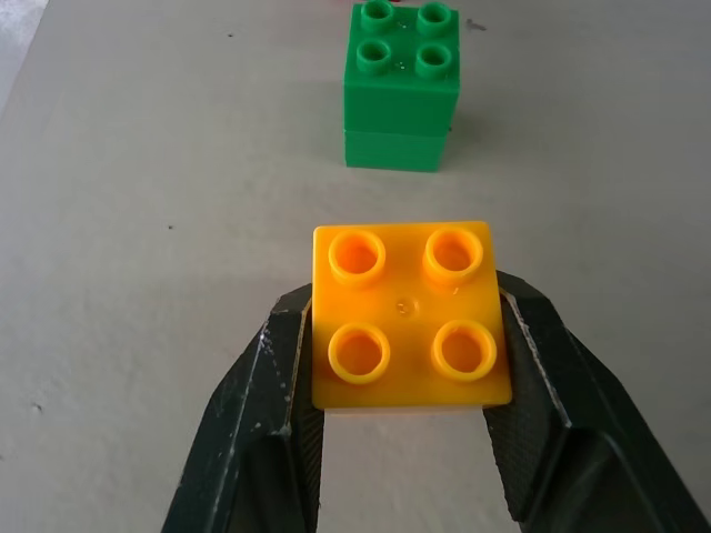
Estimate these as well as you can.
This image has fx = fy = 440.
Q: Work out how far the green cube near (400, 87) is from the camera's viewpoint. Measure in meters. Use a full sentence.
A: The estimated depth of the green cube near (400, 87) from the camera is 0.112 m.
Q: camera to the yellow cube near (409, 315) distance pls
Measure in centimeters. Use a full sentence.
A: The camera is separated from the yellow cube near (409, 315) by 7.8 cm.
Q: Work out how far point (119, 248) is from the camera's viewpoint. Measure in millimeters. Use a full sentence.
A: The z-distance from the camera to point (119, 248) is 136 mm.
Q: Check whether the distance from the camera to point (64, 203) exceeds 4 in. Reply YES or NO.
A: YES.
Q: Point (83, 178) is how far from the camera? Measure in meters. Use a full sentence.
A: Relative to the camera, point (83, 178) sits at a depth of 0.144 m.
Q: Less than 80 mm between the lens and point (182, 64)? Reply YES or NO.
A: NO.
